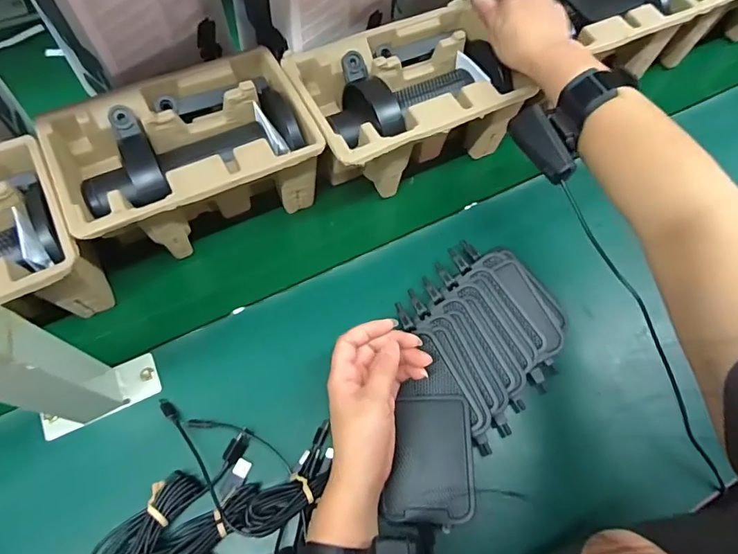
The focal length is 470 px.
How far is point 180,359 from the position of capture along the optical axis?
1.449 feet

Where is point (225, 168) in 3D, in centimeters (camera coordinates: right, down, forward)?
(-12.6, -9.5, 41.4)

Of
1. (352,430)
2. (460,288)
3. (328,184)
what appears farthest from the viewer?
(328,184)

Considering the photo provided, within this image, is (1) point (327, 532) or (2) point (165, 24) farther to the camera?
(2) point (165, 24)

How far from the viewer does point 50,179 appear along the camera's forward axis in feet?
1.29

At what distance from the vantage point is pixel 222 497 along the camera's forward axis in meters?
0.38

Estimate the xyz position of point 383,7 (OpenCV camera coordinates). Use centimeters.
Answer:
(1.6, -30.4, 53.1)

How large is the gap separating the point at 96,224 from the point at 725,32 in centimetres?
83.1

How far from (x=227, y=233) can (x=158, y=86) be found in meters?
0.16

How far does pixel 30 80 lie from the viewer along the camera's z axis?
0.58 m

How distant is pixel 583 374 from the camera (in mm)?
470

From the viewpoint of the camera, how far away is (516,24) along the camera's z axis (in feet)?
1.46

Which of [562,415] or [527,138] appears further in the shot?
[562,415]

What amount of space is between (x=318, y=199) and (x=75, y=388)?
11.75 inches

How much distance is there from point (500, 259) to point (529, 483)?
214mm

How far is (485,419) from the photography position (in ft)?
1.33

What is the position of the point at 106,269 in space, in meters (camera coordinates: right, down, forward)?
(-0.266, -0.007, 0.477)

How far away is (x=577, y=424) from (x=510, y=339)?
118 millimetres

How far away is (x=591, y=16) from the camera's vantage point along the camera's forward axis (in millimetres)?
524

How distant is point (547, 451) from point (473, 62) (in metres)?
0.41

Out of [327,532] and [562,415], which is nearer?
[327,532]

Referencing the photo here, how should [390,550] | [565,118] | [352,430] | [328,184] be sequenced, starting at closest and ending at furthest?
[390,550], [352,430], [565,118], [328,184]

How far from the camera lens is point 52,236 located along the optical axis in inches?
14.87
